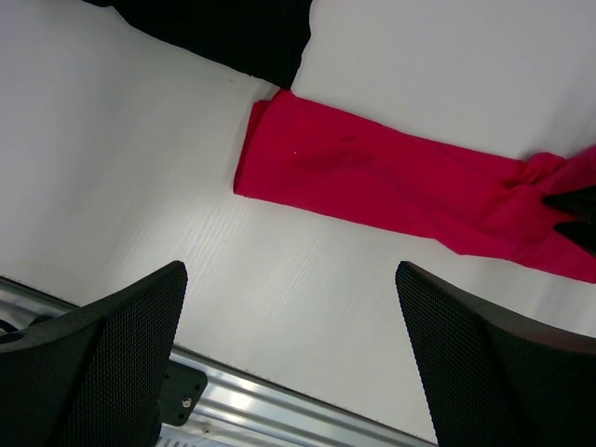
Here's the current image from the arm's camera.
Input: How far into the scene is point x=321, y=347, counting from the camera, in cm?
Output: It's about 48.5 cm away.
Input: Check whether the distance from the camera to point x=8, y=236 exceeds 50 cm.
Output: No
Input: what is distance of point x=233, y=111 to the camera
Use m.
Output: It's about 0.398 m away.
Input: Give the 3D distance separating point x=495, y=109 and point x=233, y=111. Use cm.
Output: ~36.0 cm
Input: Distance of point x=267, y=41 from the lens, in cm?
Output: Depth: 34.0 cm.
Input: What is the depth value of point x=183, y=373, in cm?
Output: Depth: 43.0 cm.
